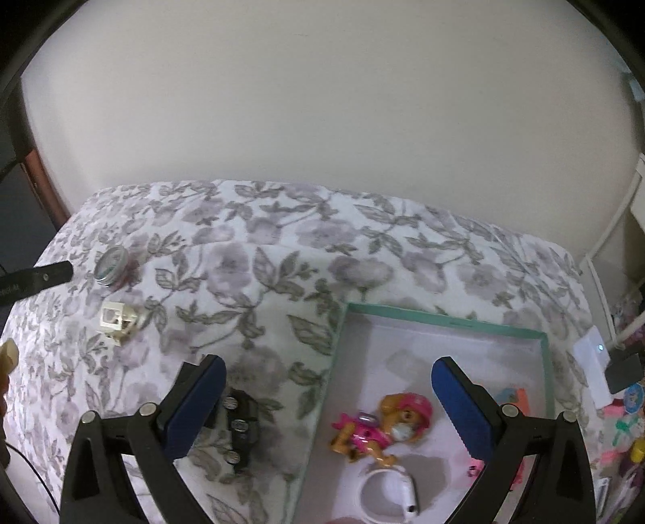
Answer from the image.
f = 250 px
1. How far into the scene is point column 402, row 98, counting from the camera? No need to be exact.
~25 cm.
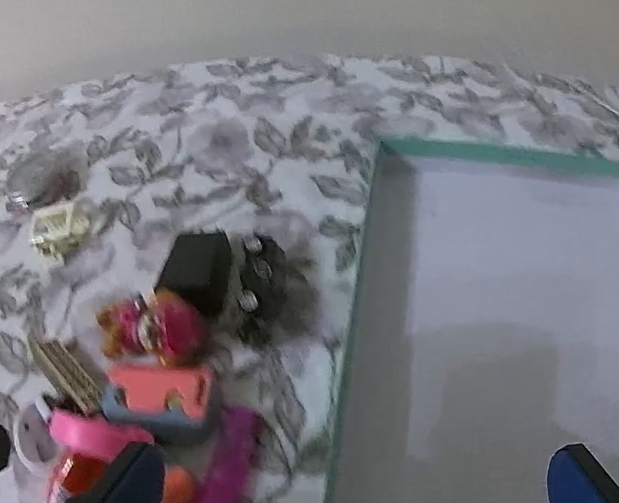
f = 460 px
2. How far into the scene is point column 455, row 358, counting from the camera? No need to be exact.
~25 cm.
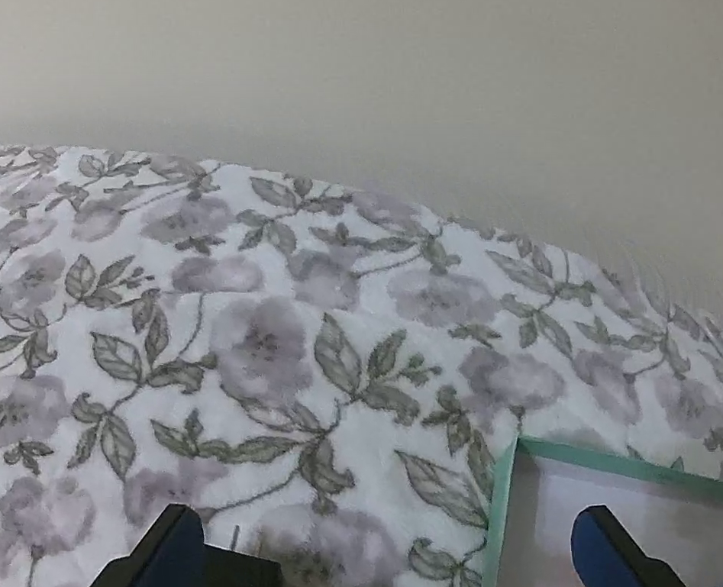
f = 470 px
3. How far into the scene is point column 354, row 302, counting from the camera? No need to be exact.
~31 cm.
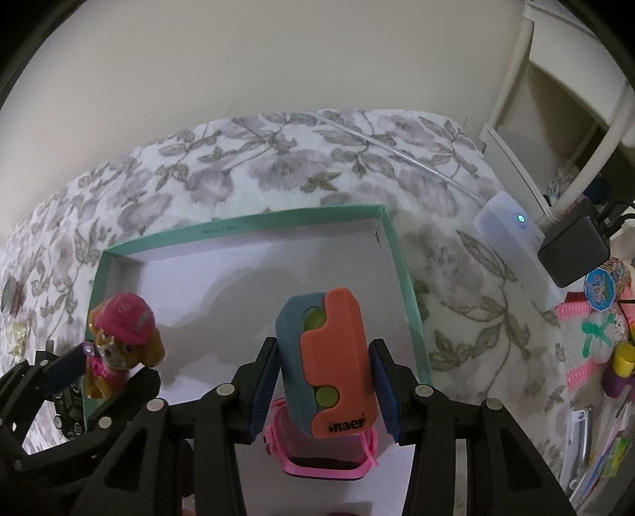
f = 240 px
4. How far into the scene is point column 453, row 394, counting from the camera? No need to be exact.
~13 cm.
